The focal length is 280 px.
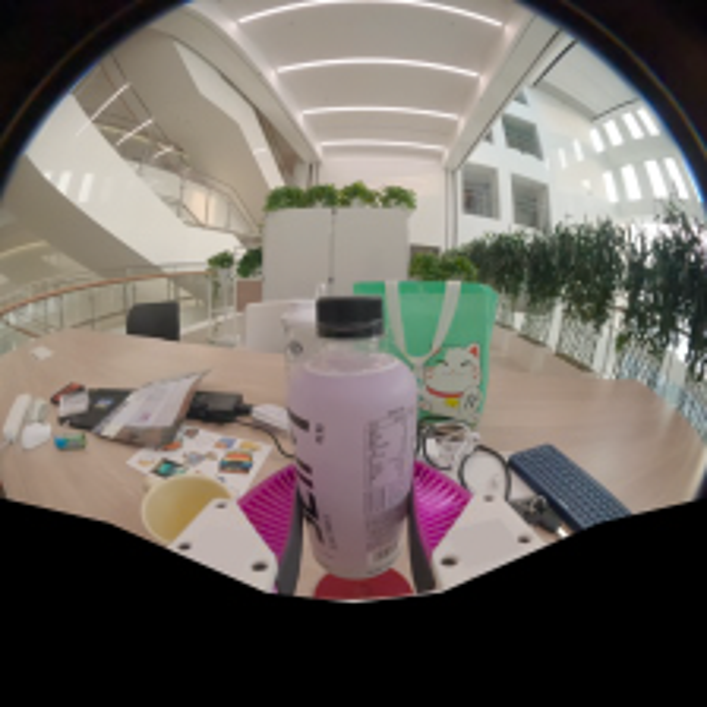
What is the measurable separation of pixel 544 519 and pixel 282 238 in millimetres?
2935

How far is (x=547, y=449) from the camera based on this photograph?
374 millimetres

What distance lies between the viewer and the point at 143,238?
2.892 meters

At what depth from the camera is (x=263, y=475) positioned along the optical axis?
33.7 centimetres

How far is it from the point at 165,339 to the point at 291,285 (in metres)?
1.581

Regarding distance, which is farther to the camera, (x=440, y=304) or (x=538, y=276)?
(x=538, y=276)

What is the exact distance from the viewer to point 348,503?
0.092 m

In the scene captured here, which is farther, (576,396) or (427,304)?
(576,396)

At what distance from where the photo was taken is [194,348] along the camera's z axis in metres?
0.912

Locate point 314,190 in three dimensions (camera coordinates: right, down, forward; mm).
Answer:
(-439, -1714, 2557)

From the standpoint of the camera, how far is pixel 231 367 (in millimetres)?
743

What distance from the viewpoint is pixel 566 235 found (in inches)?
82.79

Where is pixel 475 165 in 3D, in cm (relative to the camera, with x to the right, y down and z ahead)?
(265.4, -412.9, 461.3)

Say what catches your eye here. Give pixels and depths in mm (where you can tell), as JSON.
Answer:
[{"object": "keyboard", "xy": [572, 484]}, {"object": "yellow cup", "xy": [184, 506], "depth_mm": 202}, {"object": "wooden table", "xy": [585, 396], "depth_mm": 613}, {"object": "clear plastic bottle", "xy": [355, 411]}, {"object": "green bag", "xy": [446, 323], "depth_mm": 451}]

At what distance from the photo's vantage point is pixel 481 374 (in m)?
0.450

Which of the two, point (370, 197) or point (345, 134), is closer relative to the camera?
point (370, 197)

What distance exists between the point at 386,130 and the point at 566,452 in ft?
21.194

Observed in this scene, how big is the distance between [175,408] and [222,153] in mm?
5325
